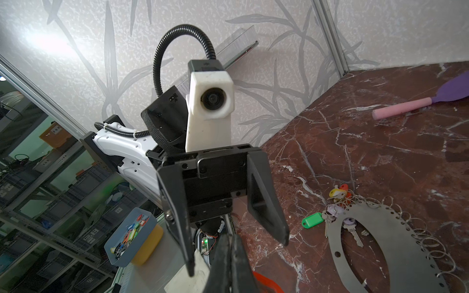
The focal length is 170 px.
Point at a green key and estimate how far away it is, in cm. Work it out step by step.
Pixel: (315, 219)
Edges: (302, 225), (321, 216)
Span in the image = √((321 − 302)² + (225 − 216)²) = 21 px
Real span ≈ 4.5 cm
Depth = focal length × real span ÷ span in the image = 170 × 4.5 ÷ 21 = 36.4 cm
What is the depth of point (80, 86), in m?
0.61
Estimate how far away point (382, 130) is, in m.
0.41
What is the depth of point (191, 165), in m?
0.17
